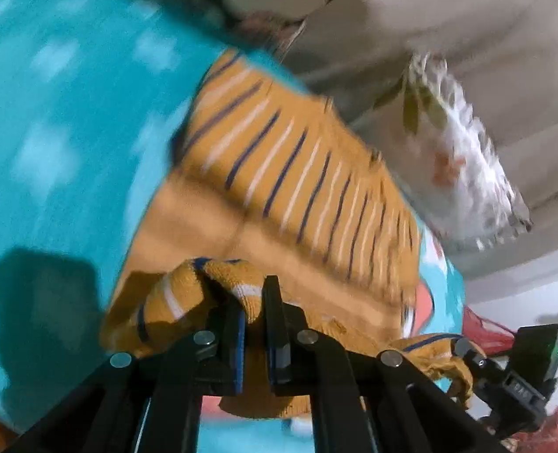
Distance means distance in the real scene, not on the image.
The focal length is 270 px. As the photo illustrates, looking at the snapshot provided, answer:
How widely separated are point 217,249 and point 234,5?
0.287 meters

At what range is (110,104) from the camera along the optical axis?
0.639 feet

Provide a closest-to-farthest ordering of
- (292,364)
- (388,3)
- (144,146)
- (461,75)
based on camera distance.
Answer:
1. (292,364)
2. (144,146)
3. (388,3)
4. (461,75)

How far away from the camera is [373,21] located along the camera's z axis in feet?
0.927

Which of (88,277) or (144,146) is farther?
(144,146)

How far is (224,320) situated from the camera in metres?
0.092

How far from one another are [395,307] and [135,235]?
36.1 centimetres

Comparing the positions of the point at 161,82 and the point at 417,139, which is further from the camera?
the point at 417,139

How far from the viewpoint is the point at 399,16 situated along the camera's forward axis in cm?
26.4

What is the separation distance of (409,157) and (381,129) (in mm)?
70

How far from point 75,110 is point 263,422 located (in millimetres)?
338

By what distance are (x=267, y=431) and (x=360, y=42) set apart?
0.502m

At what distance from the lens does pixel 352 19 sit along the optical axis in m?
0.292

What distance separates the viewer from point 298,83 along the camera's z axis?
1.388ft

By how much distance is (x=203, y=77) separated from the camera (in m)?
0.269

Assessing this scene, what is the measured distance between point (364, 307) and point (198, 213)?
9.39 inches

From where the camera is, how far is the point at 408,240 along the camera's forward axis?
0.421m

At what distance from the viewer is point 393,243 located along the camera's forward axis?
1.268 ft

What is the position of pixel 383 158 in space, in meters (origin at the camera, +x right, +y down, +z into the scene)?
(0.184, -0.116, 0.440)

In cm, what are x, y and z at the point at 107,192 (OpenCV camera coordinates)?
(-13.5, -2.6, 18.2)

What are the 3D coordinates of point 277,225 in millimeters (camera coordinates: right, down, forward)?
(-2, -1, 254)

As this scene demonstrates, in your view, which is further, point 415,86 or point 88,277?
point 415,86

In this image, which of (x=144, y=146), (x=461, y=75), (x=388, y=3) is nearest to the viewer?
(x=144, y=146)
